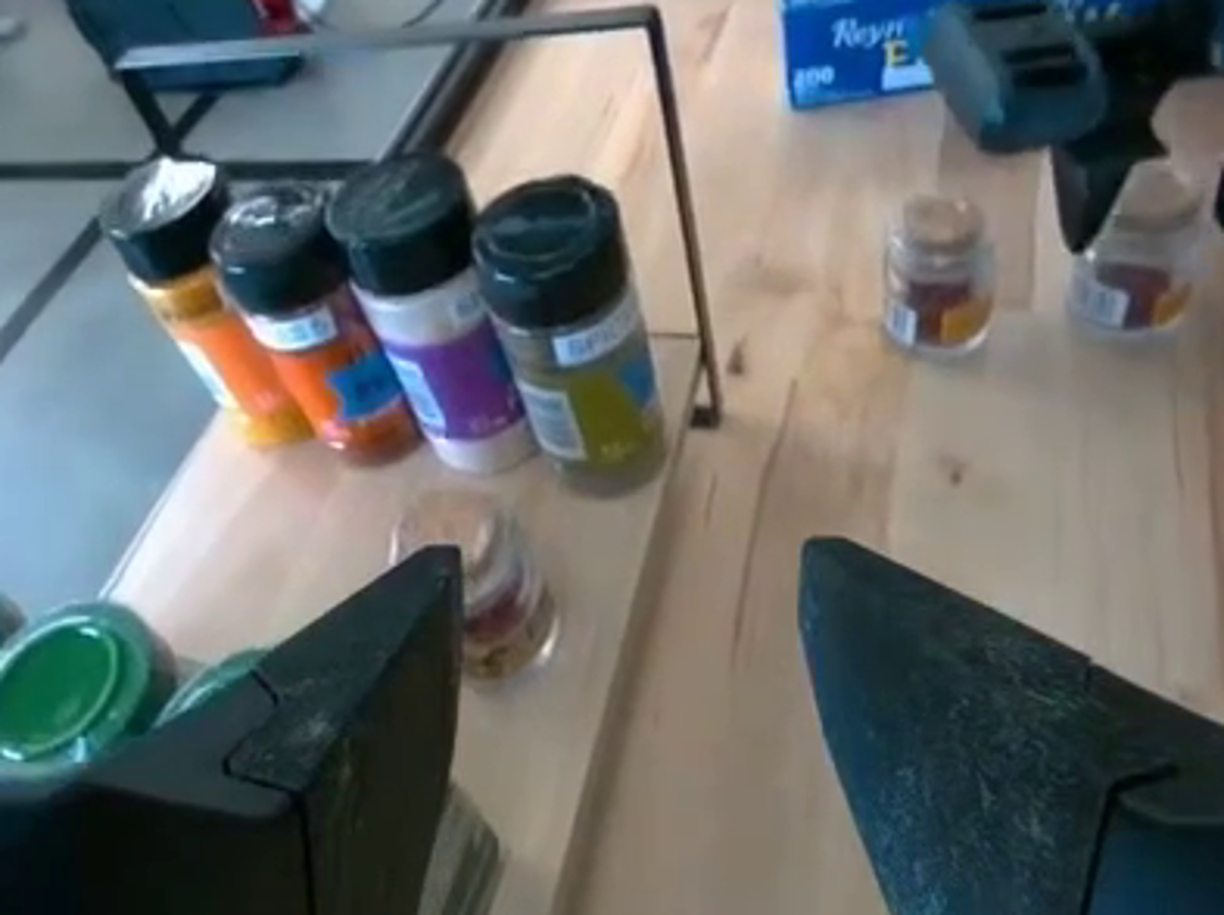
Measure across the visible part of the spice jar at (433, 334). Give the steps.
True size ≈ 11.2 cm
Endpoints: (384, 160), (473, 471)
Size in pixels = √((473 - 384)² + (471 - 160)²) = 323 px
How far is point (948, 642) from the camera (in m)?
0.08
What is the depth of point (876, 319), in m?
0.43
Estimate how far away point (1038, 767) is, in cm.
6.3
